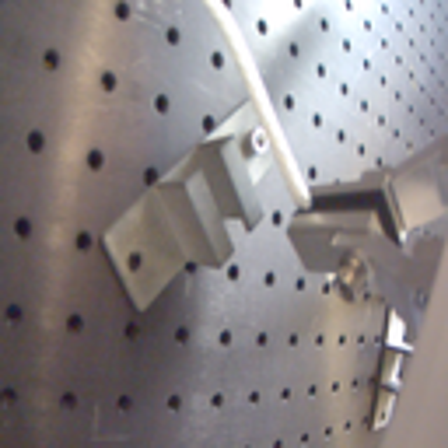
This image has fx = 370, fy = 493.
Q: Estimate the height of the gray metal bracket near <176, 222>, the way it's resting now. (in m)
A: 0.029 metres
